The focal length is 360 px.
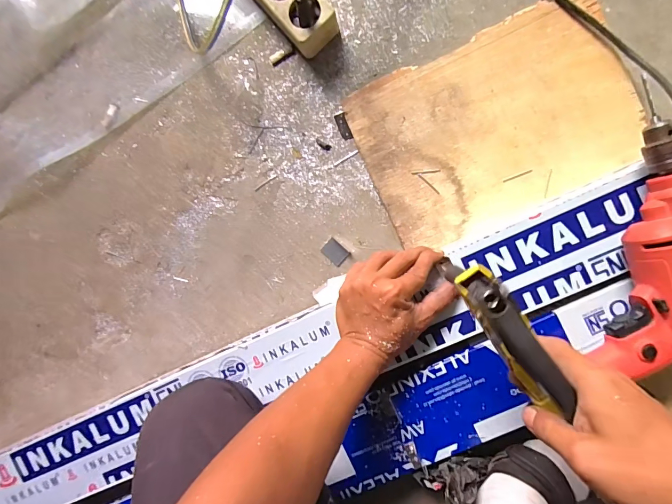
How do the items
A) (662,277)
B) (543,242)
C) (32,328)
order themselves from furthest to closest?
(32,328)
(543,242)
(662,277)

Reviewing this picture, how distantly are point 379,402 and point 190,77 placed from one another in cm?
48.2

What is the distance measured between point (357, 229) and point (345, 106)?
156 mm

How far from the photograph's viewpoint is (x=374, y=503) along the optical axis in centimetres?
48.0

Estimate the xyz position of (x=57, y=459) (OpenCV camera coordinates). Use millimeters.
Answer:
(-368, 275, 481)

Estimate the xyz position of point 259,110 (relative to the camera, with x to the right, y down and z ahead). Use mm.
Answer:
(-101, -186, 481)

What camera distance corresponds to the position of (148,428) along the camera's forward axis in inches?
13.78

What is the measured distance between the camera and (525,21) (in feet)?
1.402

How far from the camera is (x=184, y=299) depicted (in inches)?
19.93

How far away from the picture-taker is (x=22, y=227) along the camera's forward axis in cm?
52.2

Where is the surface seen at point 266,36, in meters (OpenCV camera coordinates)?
(-0.091, -0.281, 0.474)

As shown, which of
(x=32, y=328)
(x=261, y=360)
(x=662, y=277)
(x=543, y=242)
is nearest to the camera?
(x=662, y=277)

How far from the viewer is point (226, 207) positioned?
19.34 inches

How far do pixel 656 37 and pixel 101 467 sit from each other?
85.5cm

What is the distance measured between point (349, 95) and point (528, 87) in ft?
0.700

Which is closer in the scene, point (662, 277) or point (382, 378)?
point (662, 277)

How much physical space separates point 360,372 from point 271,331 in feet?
0.466

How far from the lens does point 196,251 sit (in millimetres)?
502

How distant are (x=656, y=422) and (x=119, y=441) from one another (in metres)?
0.564

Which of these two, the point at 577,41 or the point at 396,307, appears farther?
the point at 577,41

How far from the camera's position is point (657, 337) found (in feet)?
1.132

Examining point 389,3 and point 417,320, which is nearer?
point 417,320

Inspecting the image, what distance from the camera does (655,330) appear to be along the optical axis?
346 mm
